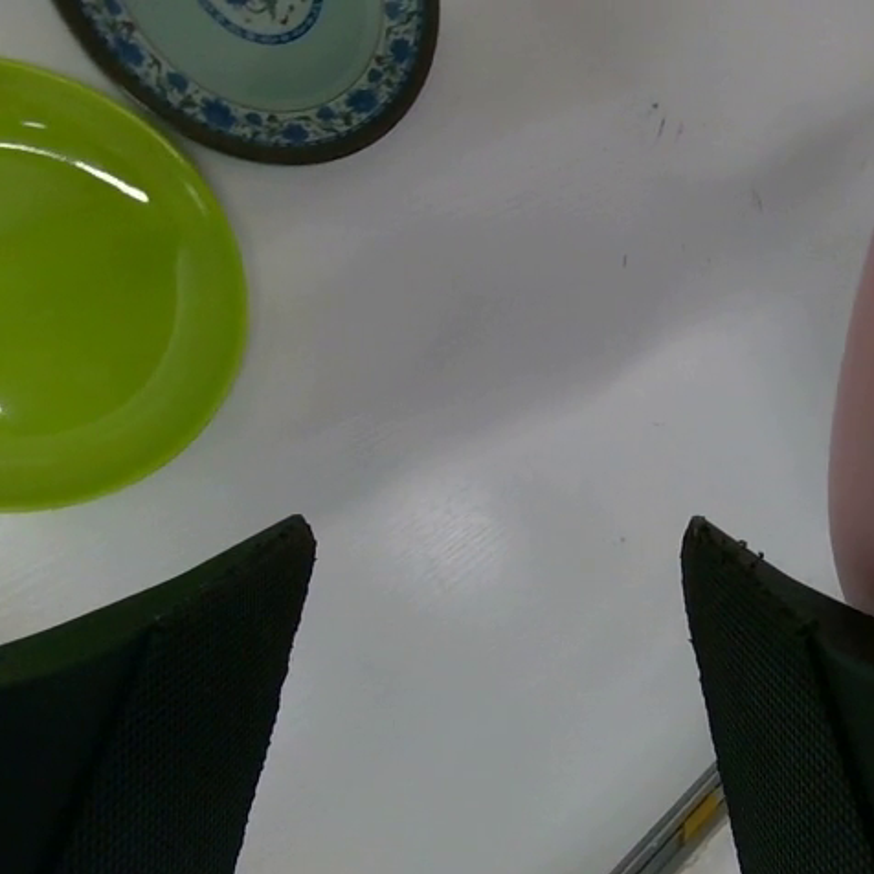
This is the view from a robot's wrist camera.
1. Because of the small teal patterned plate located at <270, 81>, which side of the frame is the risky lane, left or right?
left
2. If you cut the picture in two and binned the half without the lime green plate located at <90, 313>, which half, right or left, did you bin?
right
